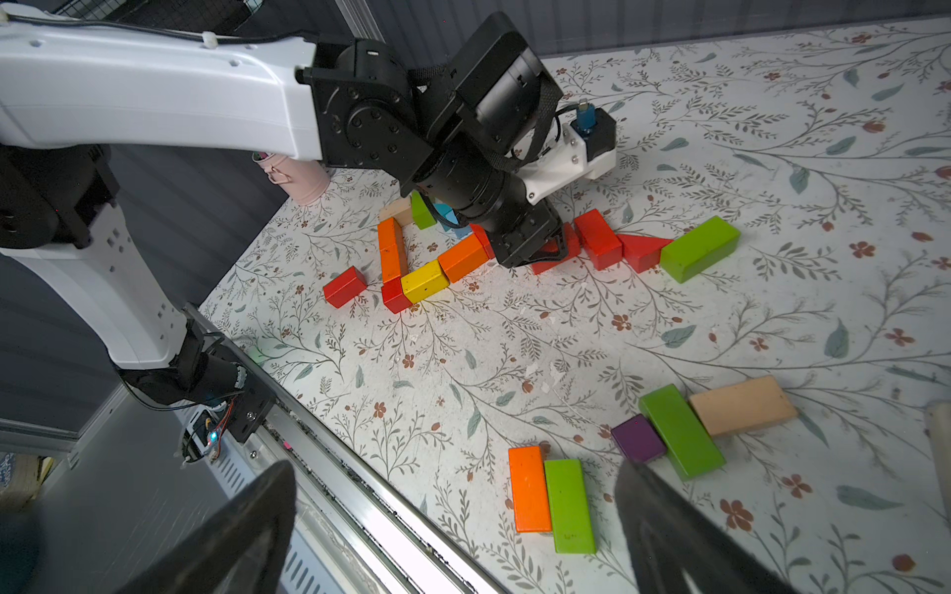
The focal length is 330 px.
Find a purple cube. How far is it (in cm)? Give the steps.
Position in the image: (638, 437)
Edge pixels: (621, 452), (656, 431)
Size in the image = √((656 - 621)² + (452 - 431)²) = 41 px
Real size ≈ 3.2 cm
Depth = focal length × real size / size in the image = 330 × 3.2 / 41 = 25.8 cm
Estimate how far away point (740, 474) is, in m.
0.259
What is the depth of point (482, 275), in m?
0.444
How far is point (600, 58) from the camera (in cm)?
57.4
